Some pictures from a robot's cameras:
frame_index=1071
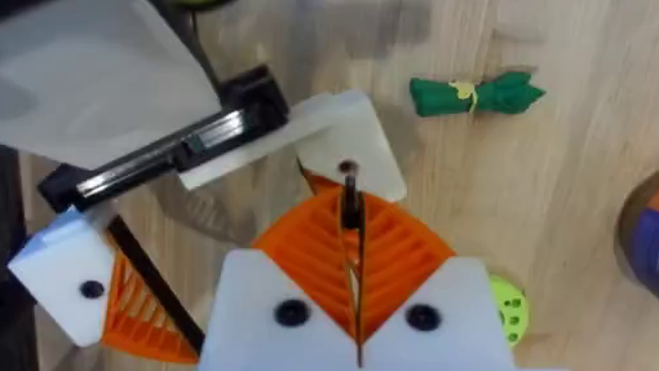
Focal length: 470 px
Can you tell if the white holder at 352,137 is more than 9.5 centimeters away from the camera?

Yep

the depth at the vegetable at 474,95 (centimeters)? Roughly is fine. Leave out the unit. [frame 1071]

36

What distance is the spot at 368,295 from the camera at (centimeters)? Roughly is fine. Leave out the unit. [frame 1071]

16

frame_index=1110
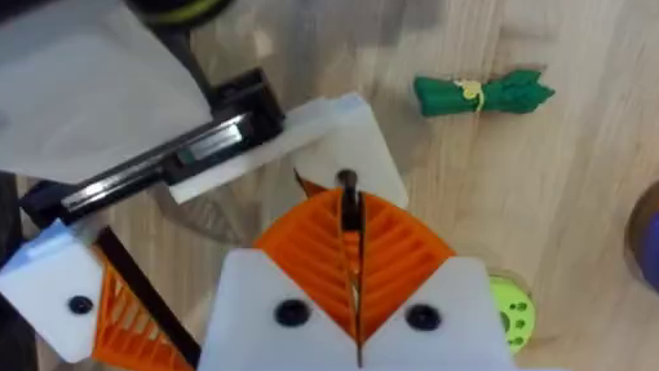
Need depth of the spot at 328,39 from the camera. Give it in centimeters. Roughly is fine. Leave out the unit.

35

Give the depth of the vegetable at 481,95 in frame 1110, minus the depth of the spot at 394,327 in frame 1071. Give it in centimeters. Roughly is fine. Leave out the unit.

22

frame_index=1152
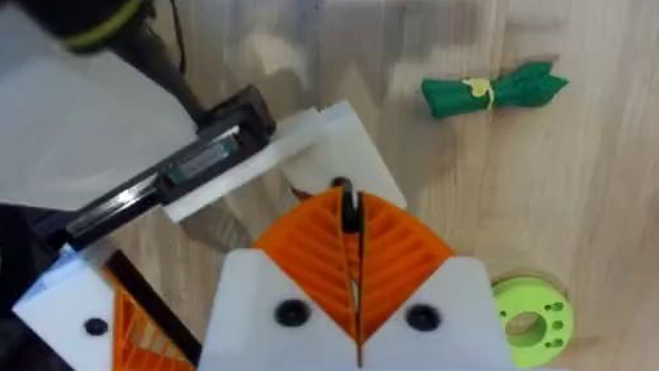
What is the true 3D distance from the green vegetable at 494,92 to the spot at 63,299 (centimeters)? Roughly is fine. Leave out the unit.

30

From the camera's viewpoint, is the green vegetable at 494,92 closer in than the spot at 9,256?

Yep

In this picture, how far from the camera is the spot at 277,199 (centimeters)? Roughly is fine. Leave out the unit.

40

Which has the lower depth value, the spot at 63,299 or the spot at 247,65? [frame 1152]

spot at 63,299

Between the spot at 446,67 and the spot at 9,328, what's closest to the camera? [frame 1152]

spot at 446,67

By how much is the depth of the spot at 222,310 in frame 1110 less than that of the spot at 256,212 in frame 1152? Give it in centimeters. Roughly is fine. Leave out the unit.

27

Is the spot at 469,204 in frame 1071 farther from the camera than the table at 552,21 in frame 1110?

Yep

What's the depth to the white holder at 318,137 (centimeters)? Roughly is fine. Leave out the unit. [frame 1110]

19

